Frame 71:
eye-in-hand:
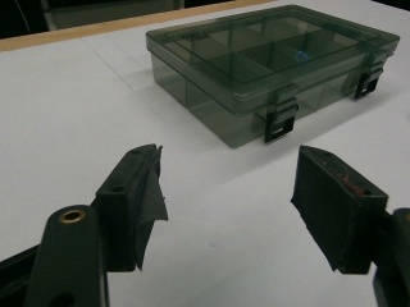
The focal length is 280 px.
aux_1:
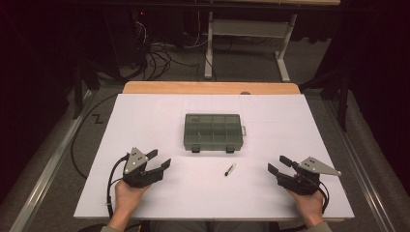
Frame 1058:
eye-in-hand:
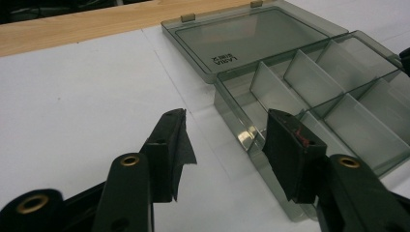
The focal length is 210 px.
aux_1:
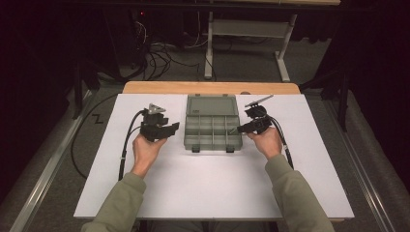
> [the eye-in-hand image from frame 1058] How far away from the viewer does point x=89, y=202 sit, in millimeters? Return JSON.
{"estimate_mm": 63}
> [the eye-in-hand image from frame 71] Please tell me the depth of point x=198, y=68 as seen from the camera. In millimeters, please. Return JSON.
{"estimate_mm": 294}
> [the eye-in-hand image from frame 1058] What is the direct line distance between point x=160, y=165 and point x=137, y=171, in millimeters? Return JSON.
{"estimate_mm": 11}
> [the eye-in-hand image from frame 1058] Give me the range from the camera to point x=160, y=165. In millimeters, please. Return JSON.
{"estimate_mm": 74}
